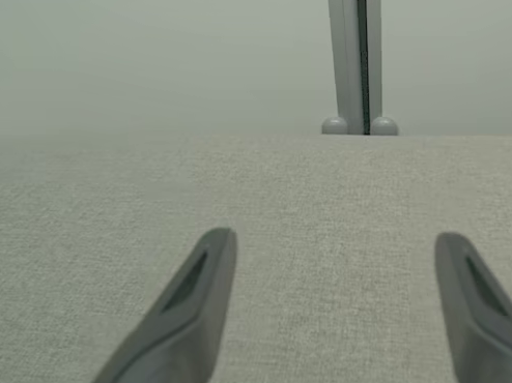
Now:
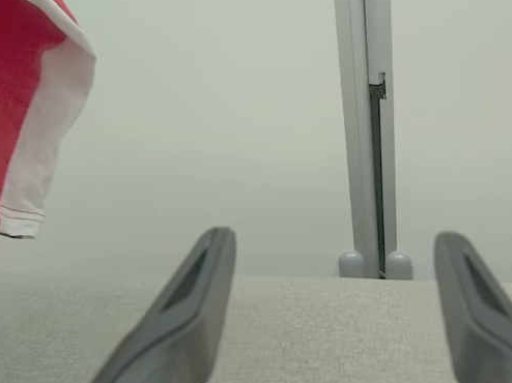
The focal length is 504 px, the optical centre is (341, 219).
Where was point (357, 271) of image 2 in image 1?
[341, 133]
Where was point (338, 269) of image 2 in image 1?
[321, 132]
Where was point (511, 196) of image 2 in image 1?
[505, 53]
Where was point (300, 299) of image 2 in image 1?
[278, 152]
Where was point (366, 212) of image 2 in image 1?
[350, 74]
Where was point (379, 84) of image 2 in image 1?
out of view
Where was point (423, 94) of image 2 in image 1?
out of view
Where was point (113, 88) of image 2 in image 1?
out of view
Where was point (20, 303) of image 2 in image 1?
out of view
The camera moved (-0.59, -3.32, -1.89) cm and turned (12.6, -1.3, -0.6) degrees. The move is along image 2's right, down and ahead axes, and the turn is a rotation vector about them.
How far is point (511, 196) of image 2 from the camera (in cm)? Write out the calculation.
In image 1: (505, 53)
Lens distortion: small
Corrected for the turn = (505, 53) rotated by (-12.6, 1.3, 0.6) degrees = (511, 170)
Parallax in y = 170 - 196 = -26 px
Pixels from centre = 170 - 219 = -49 px
Depth = (focal length * move down - pixels from centre * move ahead) / parallax = (504 * (-3.32) - (-49) * (-1.89)) / (-26) = (-1673.28 - 92.61) / (-26) = -1765.89 / (-26) = 67.9 cm
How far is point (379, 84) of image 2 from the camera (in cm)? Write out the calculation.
In image 1: out of view, so can't triangulate
Depth by eye: about 64.7 cm
